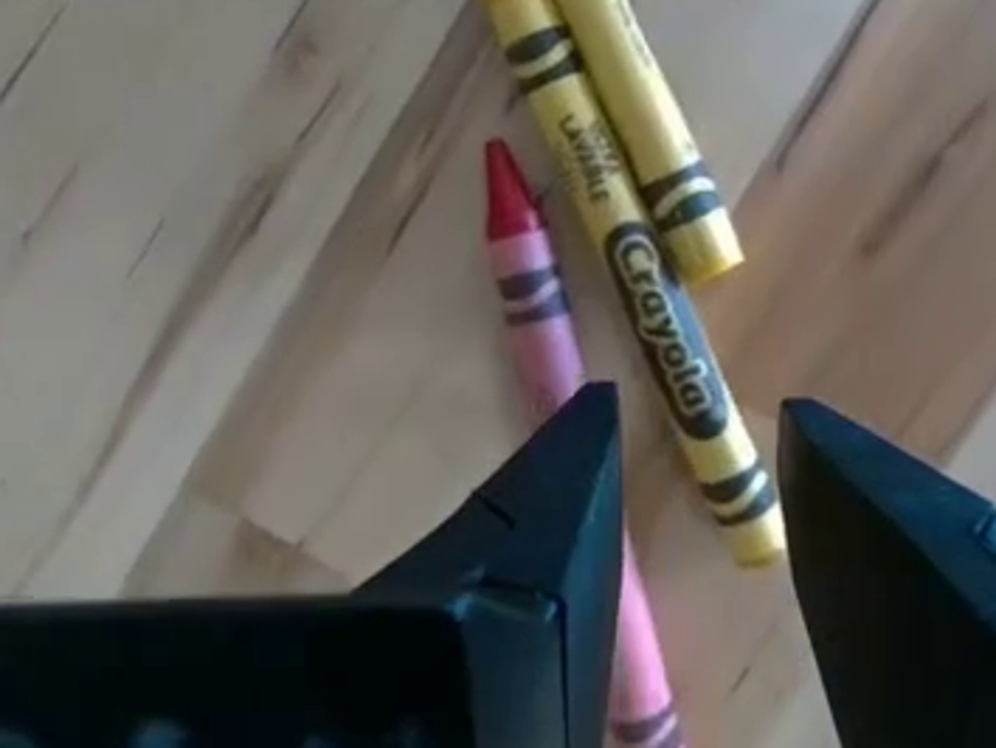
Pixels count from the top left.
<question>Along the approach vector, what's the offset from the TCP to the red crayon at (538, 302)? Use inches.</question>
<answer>Still 0.6 in.</answer>
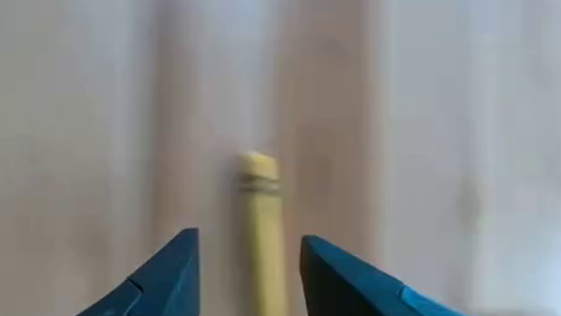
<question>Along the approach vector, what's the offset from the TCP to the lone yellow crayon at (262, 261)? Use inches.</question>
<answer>Still 1.3 in.</answer>
